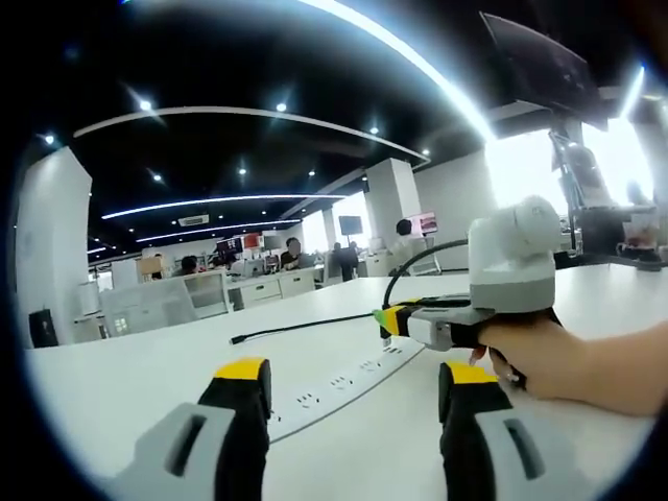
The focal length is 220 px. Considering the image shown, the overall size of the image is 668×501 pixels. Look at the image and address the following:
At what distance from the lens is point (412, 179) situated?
14.693 ft

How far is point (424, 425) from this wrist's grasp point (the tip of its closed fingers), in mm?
98

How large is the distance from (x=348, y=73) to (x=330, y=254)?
7.020 feet

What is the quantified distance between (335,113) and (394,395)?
334.8 centimetres

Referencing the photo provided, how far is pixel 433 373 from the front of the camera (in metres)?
0.195

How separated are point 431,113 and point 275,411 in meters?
3.924

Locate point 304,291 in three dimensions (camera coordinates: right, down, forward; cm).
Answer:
(-48.4, 36.8, 227.2)

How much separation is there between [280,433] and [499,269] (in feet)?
0.690

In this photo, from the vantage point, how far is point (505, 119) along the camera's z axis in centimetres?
273.9

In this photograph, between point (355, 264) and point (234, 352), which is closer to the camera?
point (234, 352)

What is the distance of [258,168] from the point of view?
3.809m

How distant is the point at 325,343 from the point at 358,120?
348.9 cm

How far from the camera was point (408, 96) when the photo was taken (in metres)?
2.428

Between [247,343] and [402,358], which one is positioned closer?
[402,358]

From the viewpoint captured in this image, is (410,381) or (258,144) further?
(258,144)

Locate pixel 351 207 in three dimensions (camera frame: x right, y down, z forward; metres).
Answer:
(0.029, -1.506, 6.606)

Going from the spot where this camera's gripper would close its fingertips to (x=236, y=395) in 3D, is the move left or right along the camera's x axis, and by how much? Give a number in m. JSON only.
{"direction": "left", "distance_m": 0.049}

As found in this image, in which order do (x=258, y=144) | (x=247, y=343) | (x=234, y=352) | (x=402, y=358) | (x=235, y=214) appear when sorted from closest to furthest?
(x=402, y=358), (x=234, y=352), (x=247, y=343), (x=258, y=144), (x=235, y=214)

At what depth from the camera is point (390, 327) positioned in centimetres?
21.4

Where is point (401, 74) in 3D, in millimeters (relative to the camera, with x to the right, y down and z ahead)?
(626, -2235, 1968)

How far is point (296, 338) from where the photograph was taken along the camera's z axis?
0.367 m

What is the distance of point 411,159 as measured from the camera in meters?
4.632

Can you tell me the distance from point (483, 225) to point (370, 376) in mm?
186

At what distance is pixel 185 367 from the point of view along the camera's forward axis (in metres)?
0.249

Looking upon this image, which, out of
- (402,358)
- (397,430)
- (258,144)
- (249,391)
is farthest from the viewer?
(258,144)

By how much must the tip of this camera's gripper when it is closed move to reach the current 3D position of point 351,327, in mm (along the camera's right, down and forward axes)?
(4, 78, 265)

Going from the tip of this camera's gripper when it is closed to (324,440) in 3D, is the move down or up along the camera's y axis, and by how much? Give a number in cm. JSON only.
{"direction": "down", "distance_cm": 9.1}
